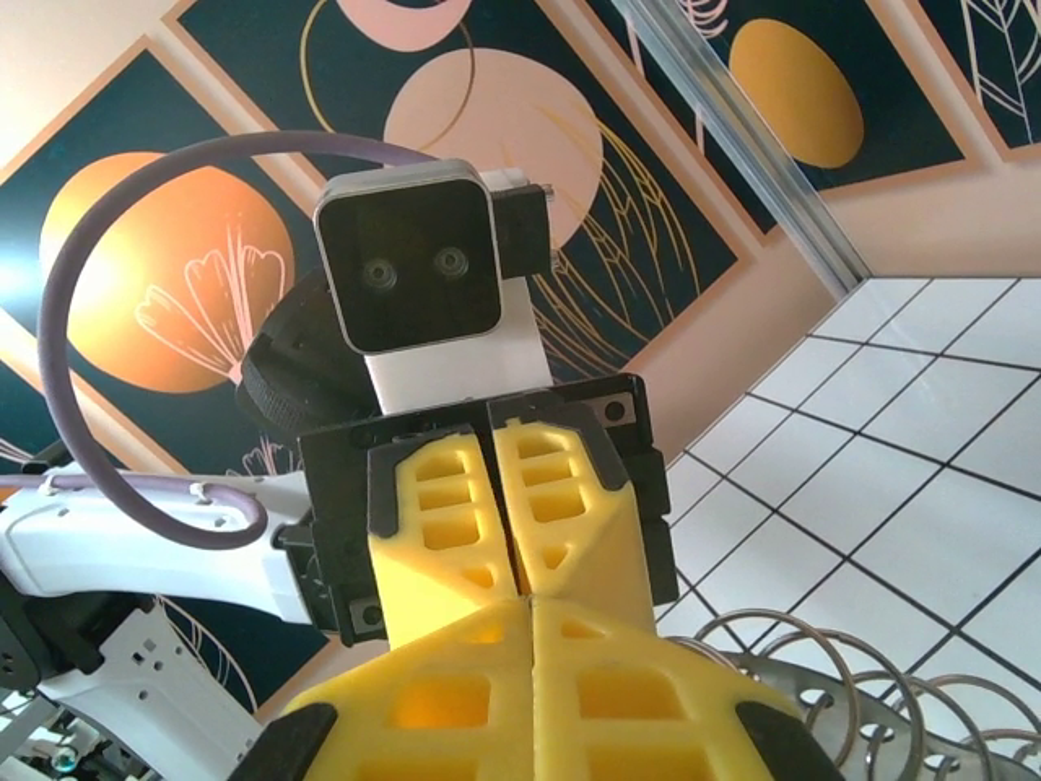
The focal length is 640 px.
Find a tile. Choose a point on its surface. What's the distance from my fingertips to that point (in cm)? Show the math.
Where the fingertips would meet: at (534, 634), depth ≈ 9.3 cm
Tile: at (960, 537), depth ≈ 41.6 cm
Ahead = object depth - fingertip depth = 41.6 - 9.3 = 32.3 cm
Right of the fingertips ≈ 28.6 cm
Down from the fingertips ≈ 5.8 cm
Straight-line distance = √(ahead² + right² + down²) = √(32.3² + 28.6² + 5.8²) = 43.5 cm
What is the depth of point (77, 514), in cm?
33.0
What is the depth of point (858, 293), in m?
0.747
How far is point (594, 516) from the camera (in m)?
0.120
